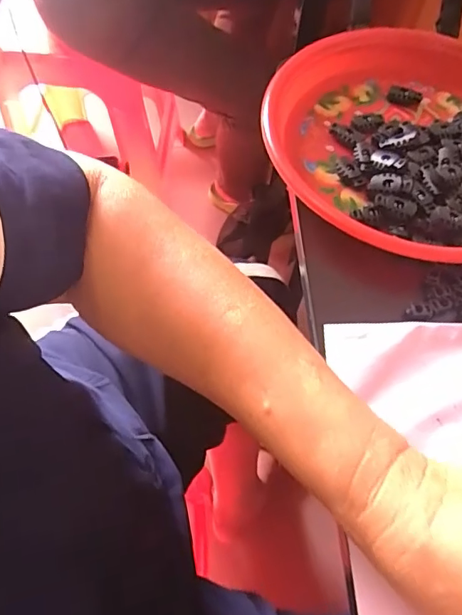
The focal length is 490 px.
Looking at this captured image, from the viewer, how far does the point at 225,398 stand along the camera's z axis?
250 millimetres

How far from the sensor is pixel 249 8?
1158mm

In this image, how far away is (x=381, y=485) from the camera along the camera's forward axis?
21.5cm

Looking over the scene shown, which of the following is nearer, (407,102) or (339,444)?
(339,444)

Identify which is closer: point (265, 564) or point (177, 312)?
point (177, 312)

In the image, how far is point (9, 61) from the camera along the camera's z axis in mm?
915

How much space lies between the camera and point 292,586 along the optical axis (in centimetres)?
86.3

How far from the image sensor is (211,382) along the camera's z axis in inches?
9.98

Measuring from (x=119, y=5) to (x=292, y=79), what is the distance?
0.547 m

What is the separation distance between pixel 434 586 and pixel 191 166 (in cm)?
139.3

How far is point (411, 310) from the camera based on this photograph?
31.6 cm

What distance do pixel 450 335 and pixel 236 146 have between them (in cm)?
74.3

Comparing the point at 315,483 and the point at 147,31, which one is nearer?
the point at 315,483

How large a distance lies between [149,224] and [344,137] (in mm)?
204

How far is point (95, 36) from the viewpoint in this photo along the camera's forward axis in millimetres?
848

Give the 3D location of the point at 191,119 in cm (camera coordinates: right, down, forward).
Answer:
(-11.0, -53.9, 140.0)

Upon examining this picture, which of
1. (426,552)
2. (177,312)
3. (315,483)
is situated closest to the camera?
(426,552)

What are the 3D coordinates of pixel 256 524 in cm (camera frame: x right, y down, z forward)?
(4.8, 39.2, 90.1)

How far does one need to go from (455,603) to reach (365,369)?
0.430ft

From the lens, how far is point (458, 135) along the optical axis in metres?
0.378

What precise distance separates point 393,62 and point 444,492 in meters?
0.379

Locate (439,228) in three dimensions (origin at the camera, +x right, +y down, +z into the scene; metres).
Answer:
(0.145, -0.055, 0.336)

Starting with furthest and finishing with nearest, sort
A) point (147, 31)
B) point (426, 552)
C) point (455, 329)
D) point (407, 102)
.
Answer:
point (147, 31), point (407, 102), point (455, 329), point (426, 552)
